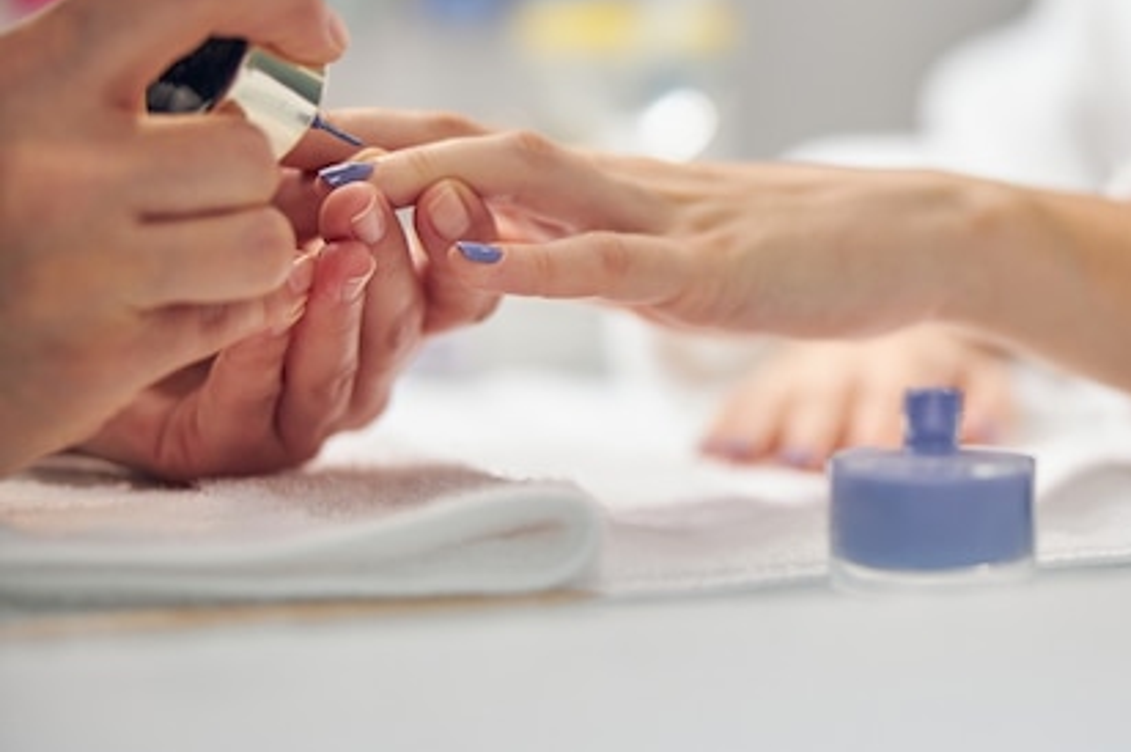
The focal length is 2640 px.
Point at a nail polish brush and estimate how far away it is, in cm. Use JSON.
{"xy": [248, 91], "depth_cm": 59.9}
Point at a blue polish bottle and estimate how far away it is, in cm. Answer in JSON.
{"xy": [929, 506], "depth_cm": 62.0}
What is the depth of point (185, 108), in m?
0.600
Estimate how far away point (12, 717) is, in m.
0.533
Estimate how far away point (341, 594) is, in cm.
60.5
